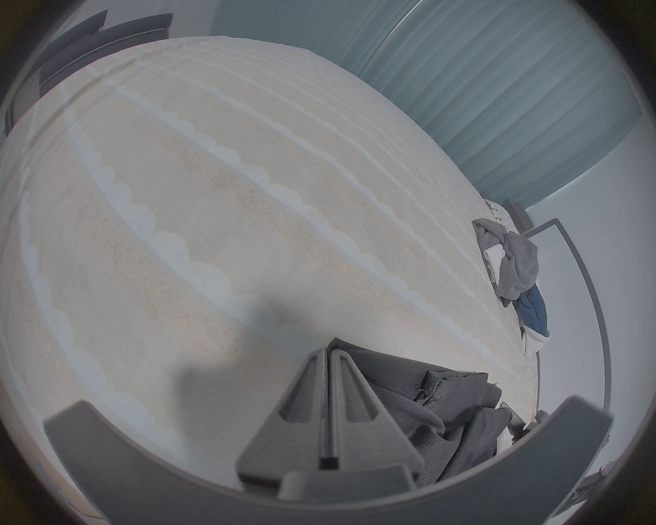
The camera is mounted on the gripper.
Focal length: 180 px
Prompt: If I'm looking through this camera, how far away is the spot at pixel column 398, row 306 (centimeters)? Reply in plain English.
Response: The spot at pixel column 398, row 306 sits about 13.6 cm away.

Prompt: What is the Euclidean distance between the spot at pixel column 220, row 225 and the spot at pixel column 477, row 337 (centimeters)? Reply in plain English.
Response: I'd say 32.0 cm.

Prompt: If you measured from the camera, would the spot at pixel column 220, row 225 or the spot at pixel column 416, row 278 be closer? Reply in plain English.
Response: The spot at pixel column 220, row 225.

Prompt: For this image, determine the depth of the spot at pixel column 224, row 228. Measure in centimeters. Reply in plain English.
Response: About 9.4 cm.

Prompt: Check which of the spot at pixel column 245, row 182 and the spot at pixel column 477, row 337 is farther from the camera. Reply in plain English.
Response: The spot at pixel column 477, row 337 is further.

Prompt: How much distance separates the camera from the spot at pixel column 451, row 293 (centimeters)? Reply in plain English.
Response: 18.9 cm.

